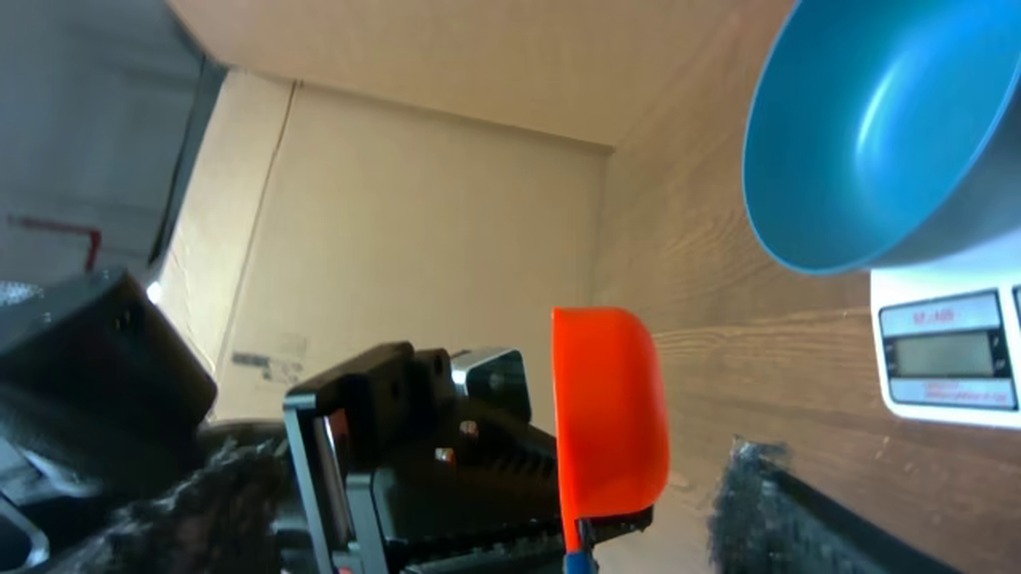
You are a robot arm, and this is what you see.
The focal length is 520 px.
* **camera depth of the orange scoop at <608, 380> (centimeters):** 13.6
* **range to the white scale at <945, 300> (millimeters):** 265
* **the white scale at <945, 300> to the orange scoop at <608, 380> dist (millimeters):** 239
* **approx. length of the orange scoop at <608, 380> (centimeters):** 5.7
